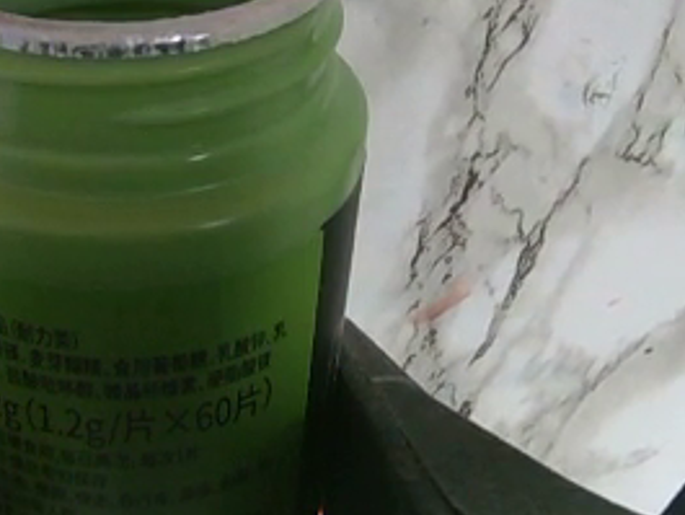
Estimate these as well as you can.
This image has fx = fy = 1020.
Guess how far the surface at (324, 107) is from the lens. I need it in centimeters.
The camera is 9.5 centimeters from the surface at (324, 107).
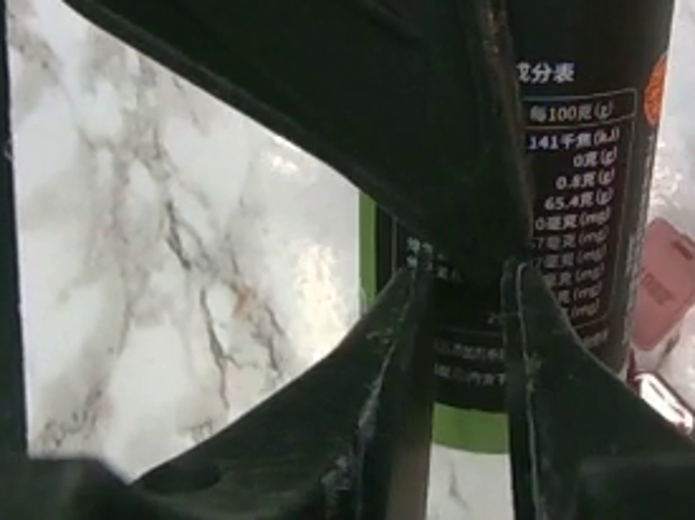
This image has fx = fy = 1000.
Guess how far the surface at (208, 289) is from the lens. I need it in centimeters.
The camera is 39.8 centimeters from the surface at (208, 289).
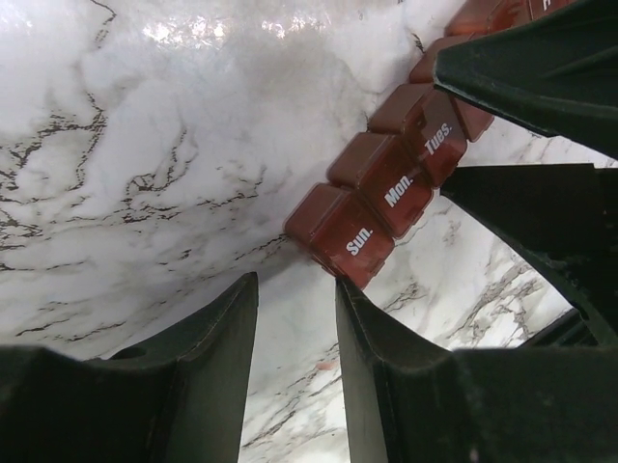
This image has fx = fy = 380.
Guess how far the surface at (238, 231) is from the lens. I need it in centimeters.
The camera is 14.5 centimeters from the surface at (238, 231).
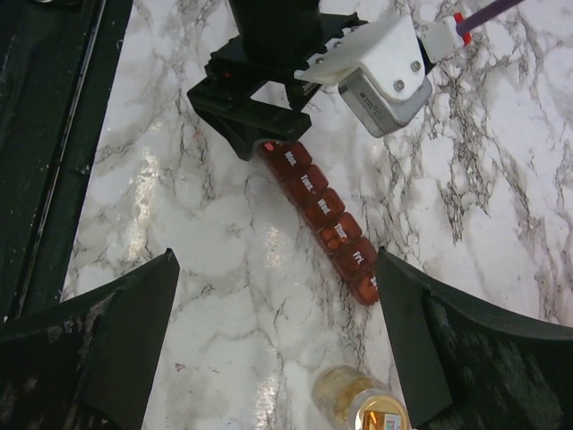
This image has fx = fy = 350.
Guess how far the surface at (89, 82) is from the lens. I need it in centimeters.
The camera is 35.3 centimeters from the surface at (89, 82).
